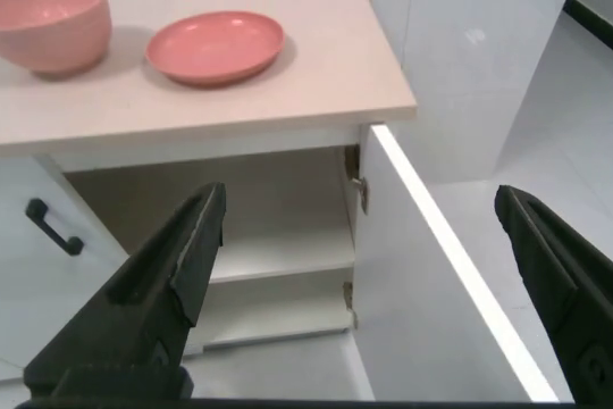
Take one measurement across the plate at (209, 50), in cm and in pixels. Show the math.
Actual size ≈ 16.4 cm
Opposite edges: (151, 63), (284, 34)
Size in the image = √((284 − 151)² + (63 − 34)²) = 136 px
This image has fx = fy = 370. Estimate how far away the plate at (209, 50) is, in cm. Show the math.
Depth = focal length × actual size ÷ size in the image = 370 × 16.4 ÷ 136 = 44.6 cm
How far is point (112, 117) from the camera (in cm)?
40.6
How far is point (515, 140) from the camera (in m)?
1.51
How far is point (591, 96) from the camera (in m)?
1.67
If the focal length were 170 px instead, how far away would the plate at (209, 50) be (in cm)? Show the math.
Depth = focal length × actual size ÷ size in the image = 170 × 16.4 ÷ 136 = 20.5 cm
